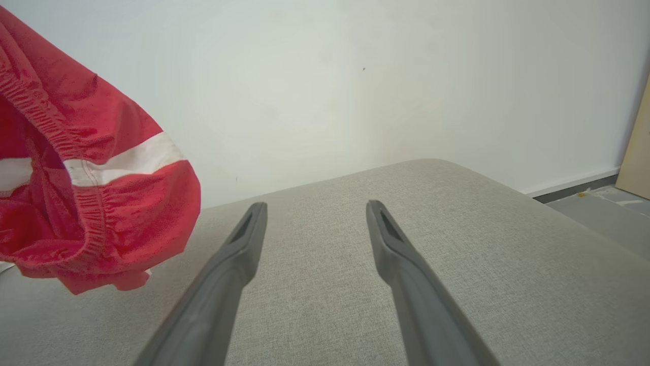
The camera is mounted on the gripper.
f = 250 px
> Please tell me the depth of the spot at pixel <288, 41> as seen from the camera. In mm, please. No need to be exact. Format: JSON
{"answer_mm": 558}
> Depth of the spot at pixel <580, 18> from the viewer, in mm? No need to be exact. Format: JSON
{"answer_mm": 594}
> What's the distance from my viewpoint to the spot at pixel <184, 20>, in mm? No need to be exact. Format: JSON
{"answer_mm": 517}
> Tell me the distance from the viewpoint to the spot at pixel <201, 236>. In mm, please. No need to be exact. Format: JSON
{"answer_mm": 389}
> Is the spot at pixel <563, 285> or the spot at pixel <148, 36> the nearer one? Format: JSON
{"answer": "spot at pixel <563, 285>"}
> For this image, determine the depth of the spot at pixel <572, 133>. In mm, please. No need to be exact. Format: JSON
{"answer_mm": 725}
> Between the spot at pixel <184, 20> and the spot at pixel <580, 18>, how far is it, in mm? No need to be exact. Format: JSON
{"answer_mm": 969}
